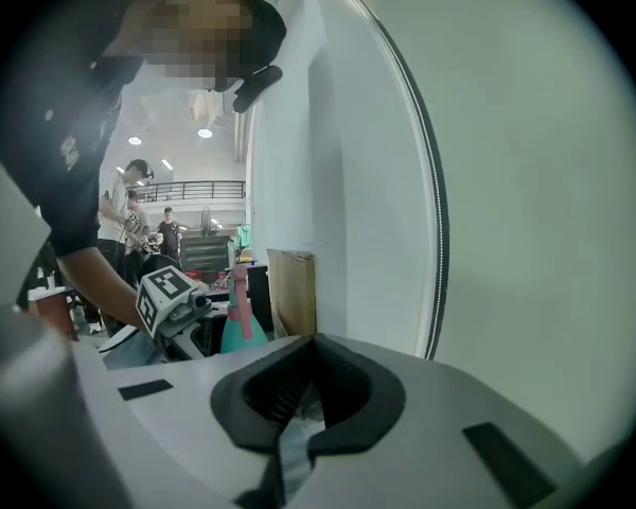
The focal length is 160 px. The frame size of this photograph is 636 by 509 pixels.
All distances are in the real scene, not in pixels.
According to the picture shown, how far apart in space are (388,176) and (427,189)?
11.9 cm

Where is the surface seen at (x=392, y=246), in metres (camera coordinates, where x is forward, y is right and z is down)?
(0.236, 0.115, -0.012)

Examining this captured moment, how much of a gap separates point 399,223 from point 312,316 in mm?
223

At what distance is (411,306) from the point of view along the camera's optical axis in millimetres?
273

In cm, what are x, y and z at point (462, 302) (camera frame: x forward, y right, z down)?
(23.4, 26.8, 8.9)

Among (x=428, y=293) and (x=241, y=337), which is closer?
(x=241, y=337)

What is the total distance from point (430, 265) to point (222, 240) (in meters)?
1.694

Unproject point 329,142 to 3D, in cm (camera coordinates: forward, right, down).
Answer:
(21.2, 1.7, -16.6)

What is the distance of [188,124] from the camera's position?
3.335 metres

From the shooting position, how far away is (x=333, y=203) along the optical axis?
21.7 centimetres

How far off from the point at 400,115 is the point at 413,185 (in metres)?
0.158

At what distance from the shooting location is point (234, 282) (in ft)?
0.558

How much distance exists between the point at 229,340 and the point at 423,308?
349 mm

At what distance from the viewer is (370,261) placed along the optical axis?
216 millimetres

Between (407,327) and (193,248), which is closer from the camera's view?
(407,327)

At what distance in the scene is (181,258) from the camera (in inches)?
50.77

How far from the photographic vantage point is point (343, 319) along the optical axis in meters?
0.210

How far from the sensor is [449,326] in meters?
0.254

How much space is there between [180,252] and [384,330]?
178.1 centimetres

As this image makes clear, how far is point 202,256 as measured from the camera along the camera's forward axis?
1.390m

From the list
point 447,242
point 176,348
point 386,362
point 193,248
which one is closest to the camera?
point 386,362

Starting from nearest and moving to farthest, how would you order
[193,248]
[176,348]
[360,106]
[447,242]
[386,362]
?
[386,362] → [176,348] → [360,106] → [447,242] → [193,248]

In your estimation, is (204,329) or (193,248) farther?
(193,248)
